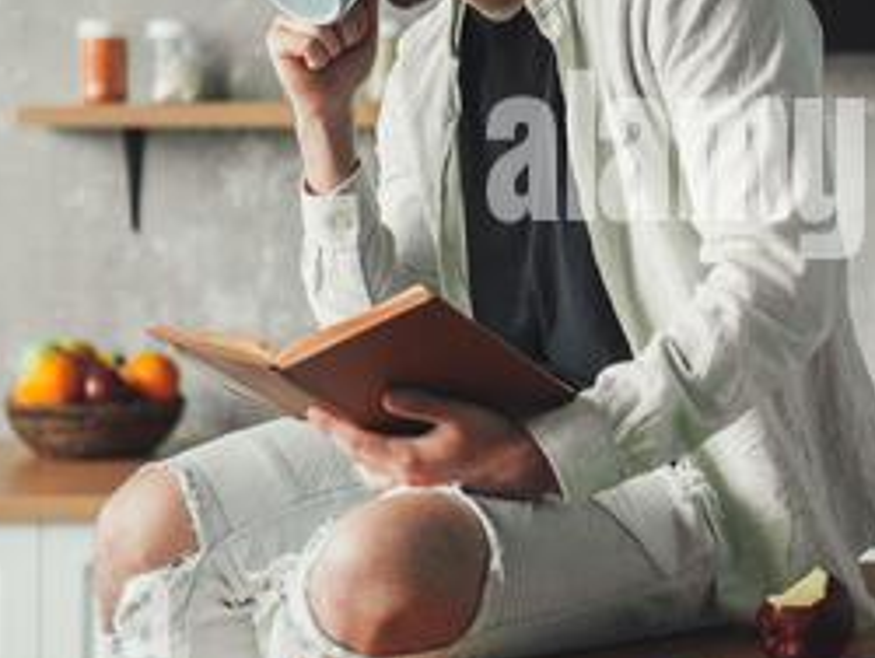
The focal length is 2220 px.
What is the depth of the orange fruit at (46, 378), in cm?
323.4
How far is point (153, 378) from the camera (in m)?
3.30
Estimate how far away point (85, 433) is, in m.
3.22
